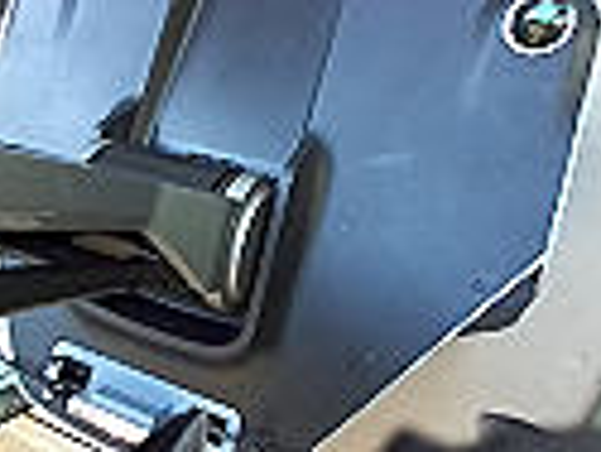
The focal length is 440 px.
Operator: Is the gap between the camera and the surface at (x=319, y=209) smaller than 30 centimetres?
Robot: No
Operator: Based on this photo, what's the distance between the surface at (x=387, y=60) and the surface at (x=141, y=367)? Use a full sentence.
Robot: Between the surface at (x=387, y=60) and the surface at (x=141, y=367), the distance is 40.2 centimetres.
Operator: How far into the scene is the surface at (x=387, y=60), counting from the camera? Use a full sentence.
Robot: The depth of the surface at (x=387, y=60) is 42.1 centimetres.
